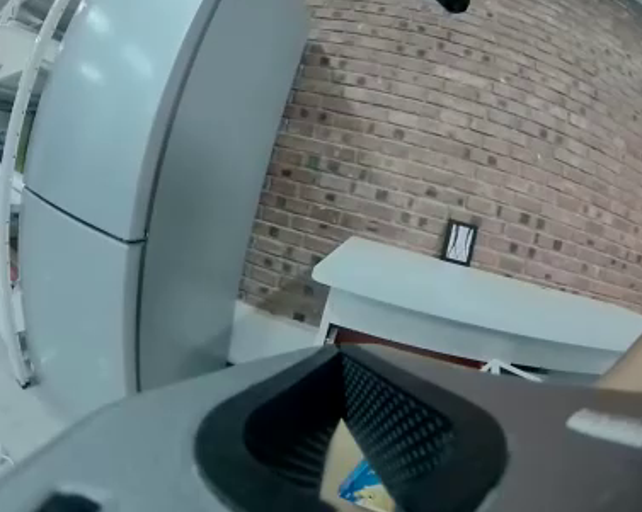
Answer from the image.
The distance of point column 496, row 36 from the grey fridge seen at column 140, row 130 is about 1.257 m.
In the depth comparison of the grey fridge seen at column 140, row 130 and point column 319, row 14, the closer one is the grey fridge seen at column 140, row 130.
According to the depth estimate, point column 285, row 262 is 0.985 m from the camera.
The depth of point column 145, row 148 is 0.355 m.
